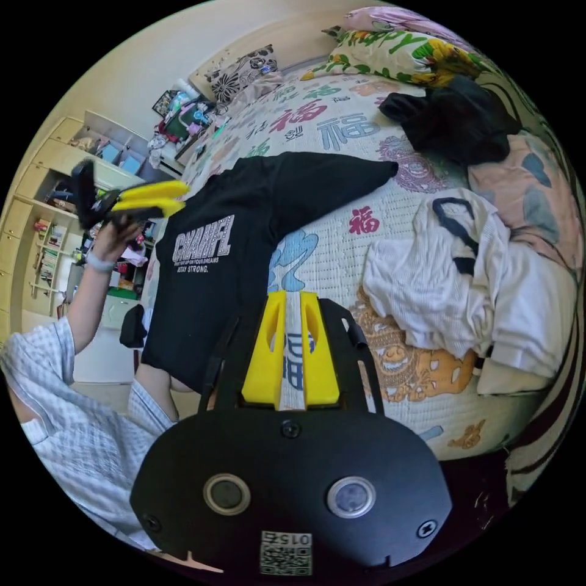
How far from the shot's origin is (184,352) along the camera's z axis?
40.5 cm

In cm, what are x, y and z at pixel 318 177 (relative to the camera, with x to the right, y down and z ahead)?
(4.1, -20.3, 24.9)

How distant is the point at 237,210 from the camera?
14.17 inches

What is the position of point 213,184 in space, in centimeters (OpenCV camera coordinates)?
(-27.0, -37.6, 46.6)

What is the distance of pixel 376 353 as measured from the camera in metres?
0.192

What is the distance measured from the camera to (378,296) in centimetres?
19.0

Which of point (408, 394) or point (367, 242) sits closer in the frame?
point (408, 394)

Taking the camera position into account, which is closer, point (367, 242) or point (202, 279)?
point (367, 242)

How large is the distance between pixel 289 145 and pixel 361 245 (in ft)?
1.145

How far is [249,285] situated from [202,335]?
0.187m

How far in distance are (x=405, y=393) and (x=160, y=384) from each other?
728mm

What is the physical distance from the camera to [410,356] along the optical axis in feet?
0.576

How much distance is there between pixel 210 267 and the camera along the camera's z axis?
0.383m

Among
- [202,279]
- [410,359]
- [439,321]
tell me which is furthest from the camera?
[202,279]

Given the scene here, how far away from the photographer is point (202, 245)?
427 mm

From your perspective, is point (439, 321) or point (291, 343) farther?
point (291, 343)

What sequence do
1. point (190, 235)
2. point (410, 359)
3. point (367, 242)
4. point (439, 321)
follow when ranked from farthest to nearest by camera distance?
point (190, 235) > point (367, 242) > point (410, 359) > point (439, 321)

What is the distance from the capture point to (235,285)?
32.6cm

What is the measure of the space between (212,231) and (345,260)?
364 mm

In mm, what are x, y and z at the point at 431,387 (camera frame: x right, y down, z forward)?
(169, 112, 152)

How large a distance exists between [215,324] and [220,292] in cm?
7.1

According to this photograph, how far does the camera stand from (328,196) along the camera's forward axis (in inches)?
9.65

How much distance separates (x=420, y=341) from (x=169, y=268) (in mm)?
716
